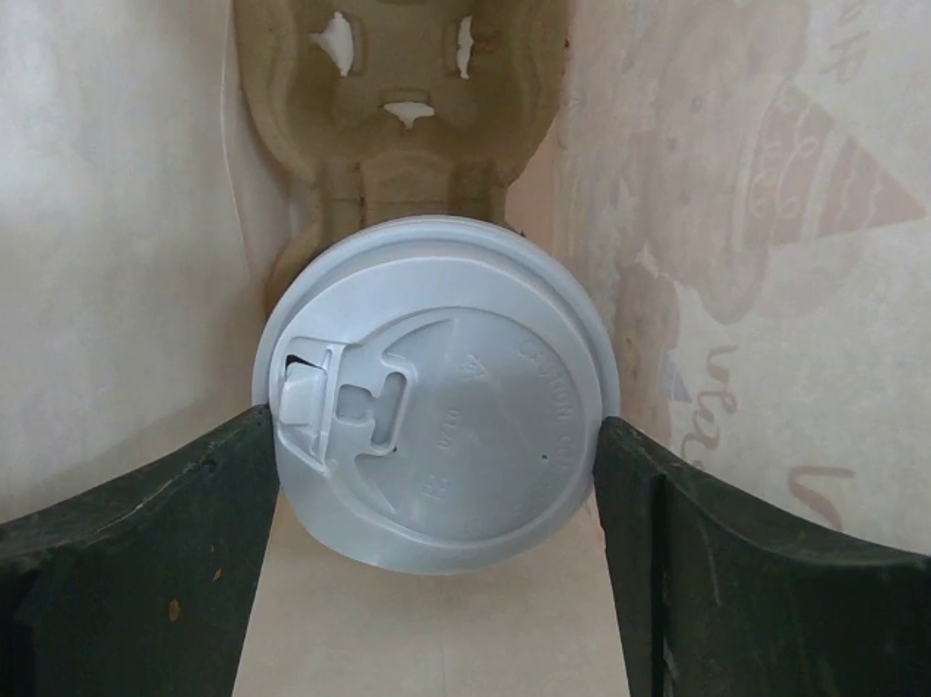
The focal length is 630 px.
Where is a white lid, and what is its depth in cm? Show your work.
Position in the image: (434, 381)
Edges: (382, 225), (496, 561)
Size in pixels = sqrt((496 - 382)**2 + (561 - 225)**2) = 355 px
True size ~ 8.3 cm
Depth = focal length * true size / size in pixels = 630 * 8.3 / 355 = 14.7 cm
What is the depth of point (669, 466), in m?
0.106
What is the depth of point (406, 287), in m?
0.132
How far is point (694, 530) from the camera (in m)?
0.083
